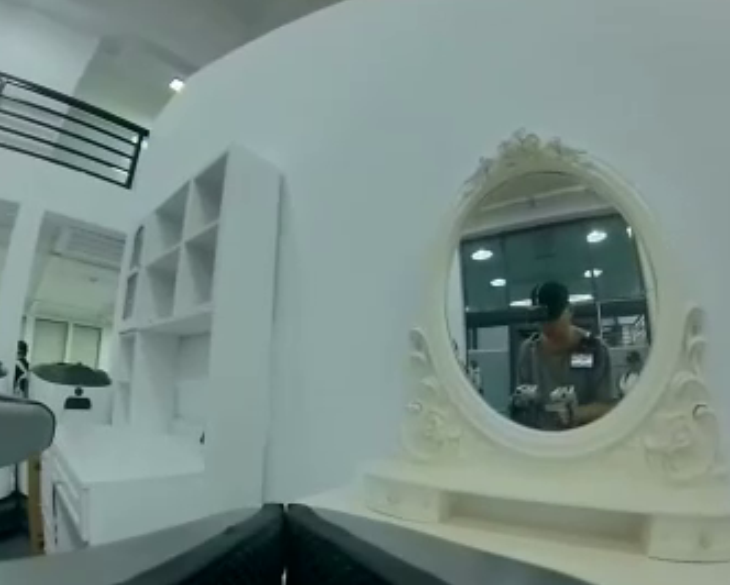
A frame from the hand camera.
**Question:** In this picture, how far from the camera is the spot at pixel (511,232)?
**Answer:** The spot at pixel (511,232) lies at roughly 809 mm from the camera.

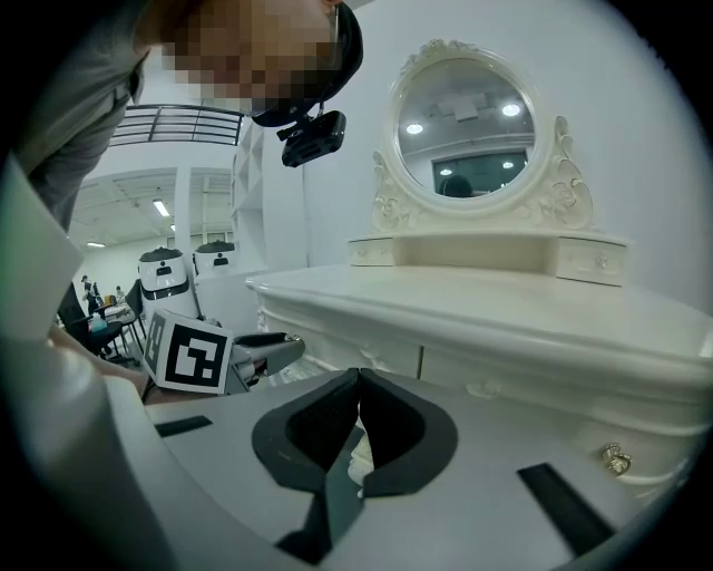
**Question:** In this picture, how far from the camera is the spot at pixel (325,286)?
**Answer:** The spot at pixel (325,286) lies at roughly 244 mm from the camera.

